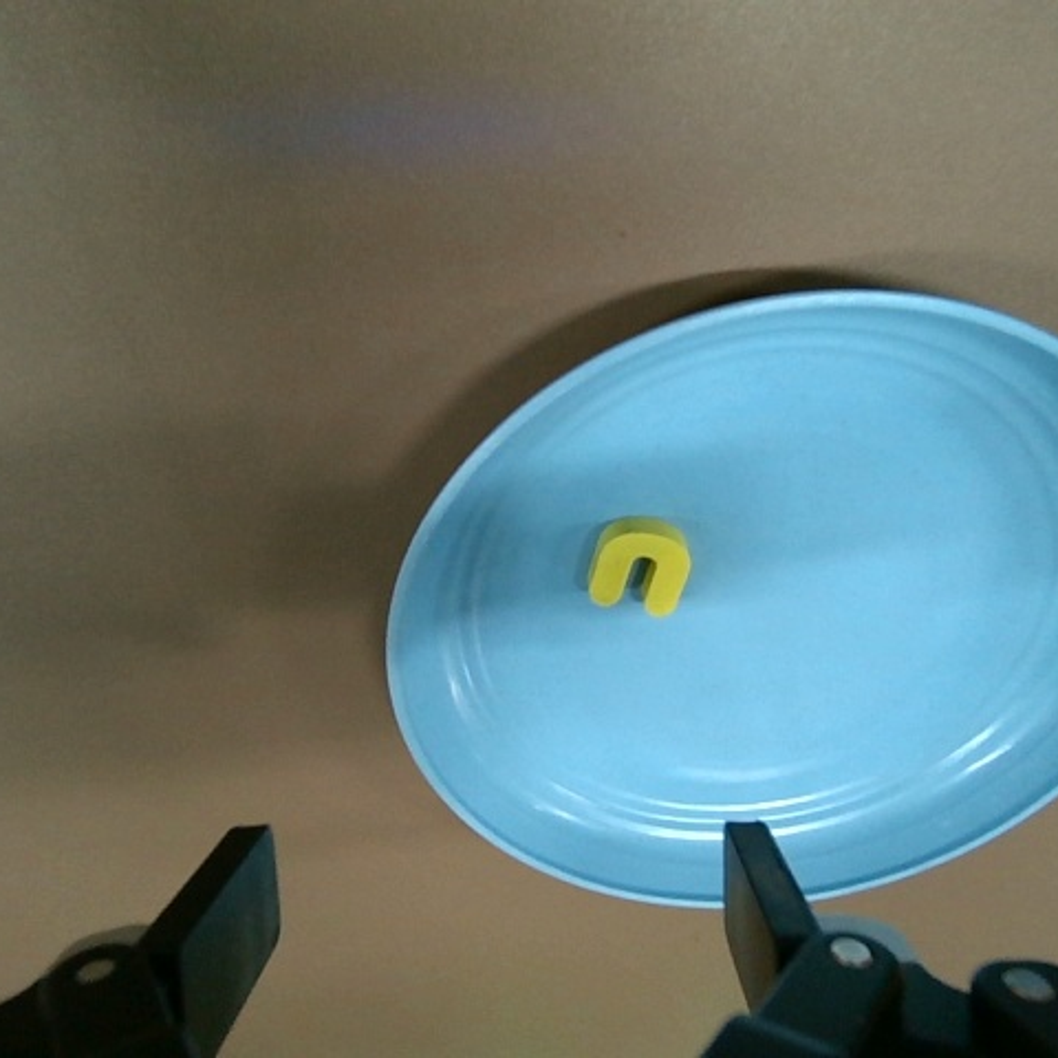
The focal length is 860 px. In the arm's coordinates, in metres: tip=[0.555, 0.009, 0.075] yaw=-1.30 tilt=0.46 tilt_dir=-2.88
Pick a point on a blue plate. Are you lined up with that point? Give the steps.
Blue plate: pixel (933, 516)
Spot straight below the gripper: (513, 609)
Gap right in the image ≈ 0.107 m
Gap up in the image ≈ 0.025 m
Image right, in the arm's axes = (cos(yaw), sin(yaw)) = (cos(-1.30), sin(-1.30)) = (0.267, -0.964)
Image up, in the arm's axes = (-sin(yaw), cos(yaw)) = (0.964, 0.267)
Move = gap right · image right + gap up · image up = 0.107 · (0.267, -0.964) + 0.025 · (0.964, 0.267) = (0.053, -0.096) m
New position = tip + move = (0.555, 0.009) + (0.053, -0.096) = (0.608, -0.087) m
Length of the move = √(0.053² + (-0.096)²) = 0.110 m
Lined up (within 0.02 m)? 0.110 ≥ 0.02, so no
